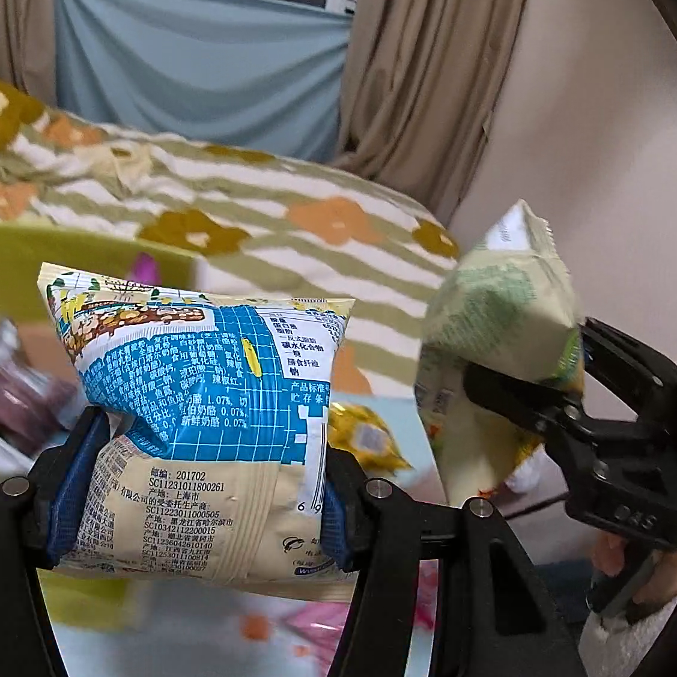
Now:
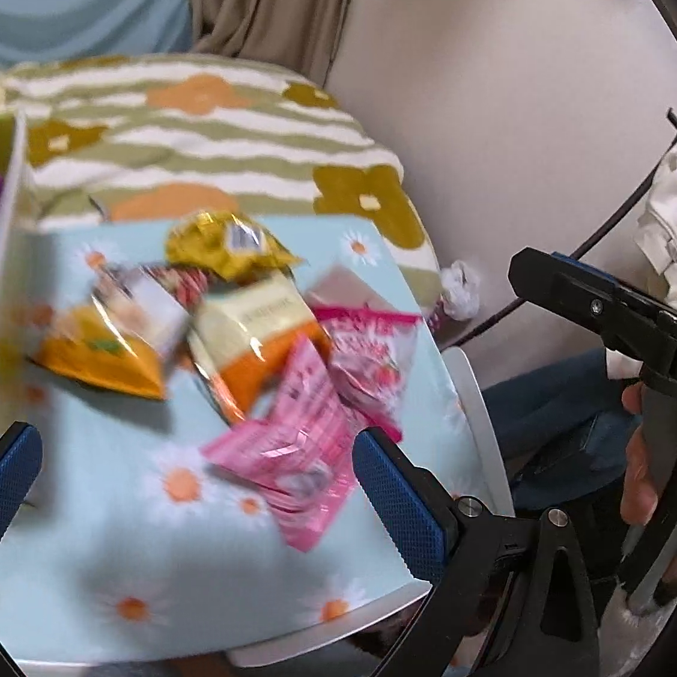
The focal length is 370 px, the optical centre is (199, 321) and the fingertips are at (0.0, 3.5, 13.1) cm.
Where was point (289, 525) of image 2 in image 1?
[324, 671]
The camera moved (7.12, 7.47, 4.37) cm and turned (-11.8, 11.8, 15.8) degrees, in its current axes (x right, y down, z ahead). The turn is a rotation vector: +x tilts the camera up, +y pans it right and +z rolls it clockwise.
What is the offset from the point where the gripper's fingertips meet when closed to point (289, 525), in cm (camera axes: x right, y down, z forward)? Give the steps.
Same point in image 1: (324, 671)
Lens distortion: too large to triangulate
Depth ≈ 22.7 cm
Right of the camera ≈ 6.4 cm
Down from the camera ≈ 14.5 cm
Offset = (right, down, depth) - fingertips = (6.4, 14.5, 22.7) - (0.0, 3.5, 13.1) = (6.4, 11.0, 9.6) cm
Is that point where the fingertips would close? no
